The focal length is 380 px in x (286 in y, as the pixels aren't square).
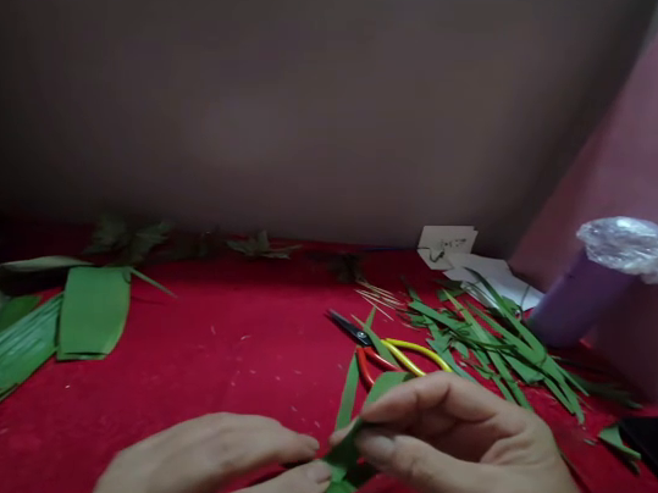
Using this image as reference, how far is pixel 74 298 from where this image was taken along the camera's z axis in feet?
1.370

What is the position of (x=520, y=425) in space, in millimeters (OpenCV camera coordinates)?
(85, 105, 173)

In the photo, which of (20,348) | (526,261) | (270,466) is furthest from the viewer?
(526,261)

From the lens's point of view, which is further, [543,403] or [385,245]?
[385,245]

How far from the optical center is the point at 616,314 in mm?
474

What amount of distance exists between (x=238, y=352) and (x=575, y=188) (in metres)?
0.539

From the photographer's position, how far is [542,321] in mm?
478

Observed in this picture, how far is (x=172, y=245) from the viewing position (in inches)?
21.55

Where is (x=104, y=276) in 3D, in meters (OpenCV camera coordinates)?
(-0.257, 0.044, 0.455)

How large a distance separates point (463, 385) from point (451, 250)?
1.740ft

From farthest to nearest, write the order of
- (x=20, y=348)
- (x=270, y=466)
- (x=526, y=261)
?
1. (x=526, y=261)
2. (x=20, y=348)
3. (x=270, y=466)

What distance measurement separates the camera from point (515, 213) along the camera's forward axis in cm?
62.8

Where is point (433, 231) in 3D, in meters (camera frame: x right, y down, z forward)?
(0.191, -0.038, 0.682)

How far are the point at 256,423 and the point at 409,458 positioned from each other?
0.229 ft

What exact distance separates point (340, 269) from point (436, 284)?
0.148 meters

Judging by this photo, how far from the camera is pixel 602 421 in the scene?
1.251ft

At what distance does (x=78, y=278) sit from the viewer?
0.442m

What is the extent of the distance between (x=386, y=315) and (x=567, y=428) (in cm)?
22.7

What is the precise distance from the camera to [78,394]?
1.099 ft

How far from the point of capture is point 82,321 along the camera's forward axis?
1.298 ft

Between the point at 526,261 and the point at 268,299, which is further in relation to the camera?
the point at 526,261

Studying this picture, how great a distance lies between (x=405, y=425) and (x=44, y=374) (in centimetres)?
32.3
